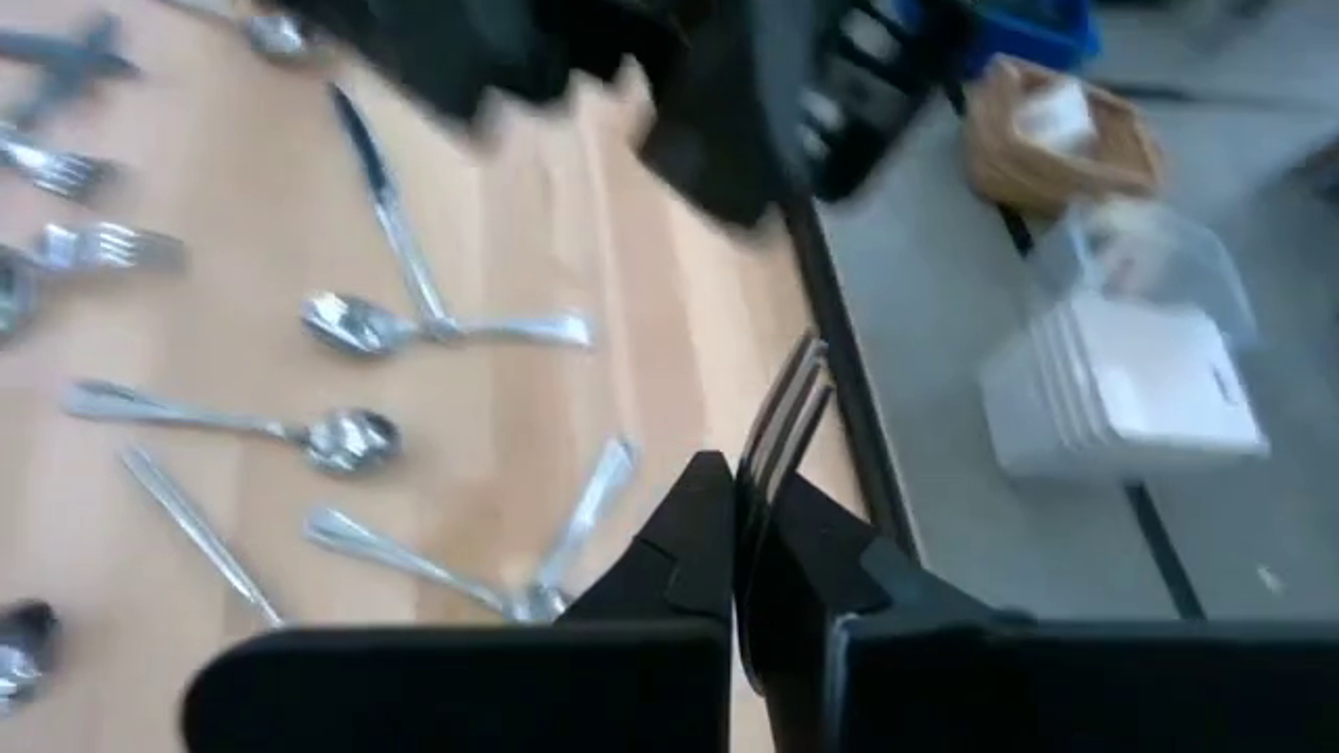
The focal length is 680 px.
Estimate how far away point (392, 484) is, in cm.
39.6
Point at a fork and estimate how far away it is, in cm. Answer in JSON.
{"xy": [67, 174], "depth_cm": 41.9}
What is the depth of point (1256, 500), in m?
1.72
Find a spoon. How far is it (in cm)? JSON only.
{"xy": [350, 440], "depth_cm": 38.0}
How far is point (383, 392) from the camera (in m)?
0.42
